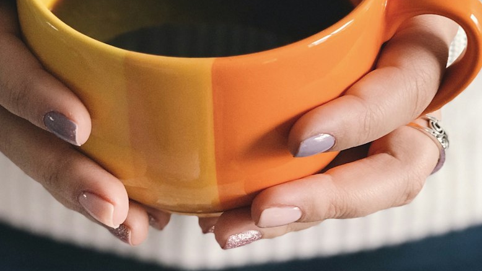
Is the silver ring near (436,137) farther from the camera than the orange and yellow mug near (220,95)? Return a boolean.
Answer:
True
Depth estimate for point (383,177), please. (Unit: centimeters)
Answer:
35.2
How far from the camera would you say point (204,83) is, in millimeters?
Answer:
310
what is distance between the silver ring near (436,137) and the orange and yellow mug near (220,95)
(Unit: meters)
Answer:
0.105
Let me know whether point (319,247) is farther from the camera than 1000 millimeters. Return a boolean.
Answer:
False
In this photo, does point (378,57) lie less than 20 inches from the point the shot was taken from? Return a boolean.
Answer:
True
